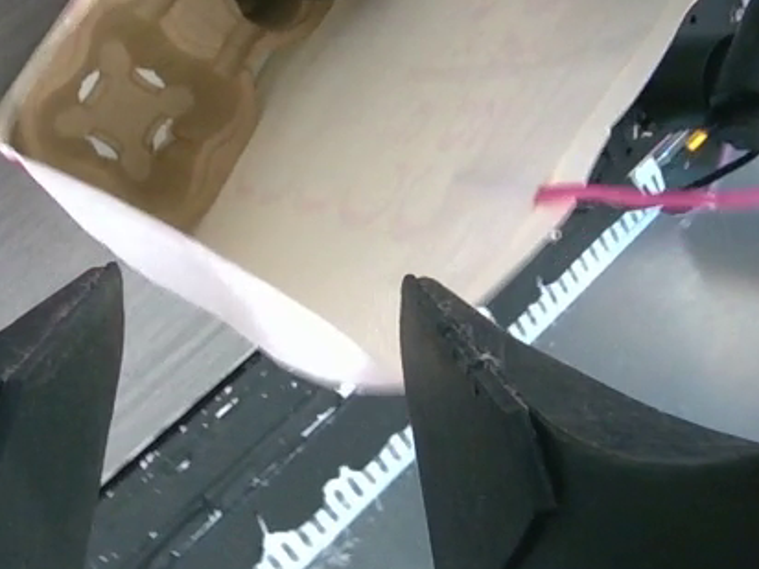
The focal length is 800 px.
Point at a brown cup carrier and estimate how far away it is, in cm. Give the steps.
Pixel: (139, 115)
Endpoints: (96, 2), (257, 99)
Size in the image = √((257 − 96)² + (99 − 2)²) = 188 px
Actual size ≈ 9.3 cm
Depth = focal length × actual size ÷ size in the image = 800 × 9.3 ÷ 188 = 39.6 cm
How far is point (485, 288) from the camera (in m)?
0.20
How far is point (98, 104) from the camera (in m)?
0.40
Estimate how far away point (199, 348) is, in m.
0.45
